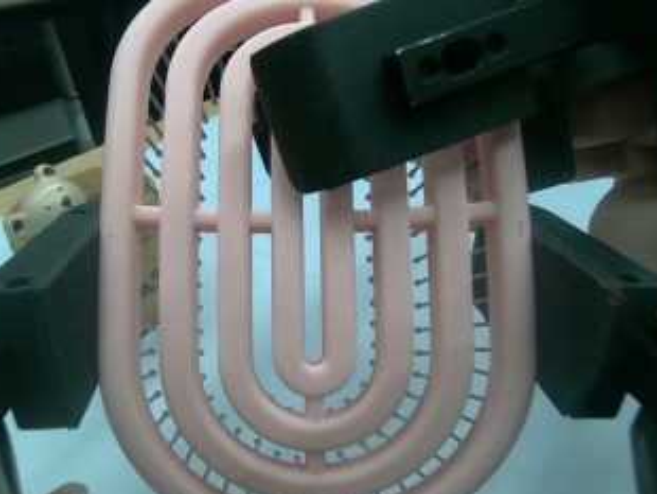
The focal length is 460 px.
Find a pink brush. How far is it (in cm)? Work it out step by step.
Position in the image: (405, 446)
Endpoints: (102, 253), (528, 253)
Apparent size = 528 - 102 = 426 px
Actual size ≈ 7.2 cm
Distance from the camera = focal length × actual size / apparent size = 460 × 7.2 / 426 = 7.8 cm
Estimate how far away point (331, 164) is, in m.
0.074
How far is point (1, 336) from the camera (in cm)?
6.9
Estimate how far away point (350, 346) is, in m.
0.075
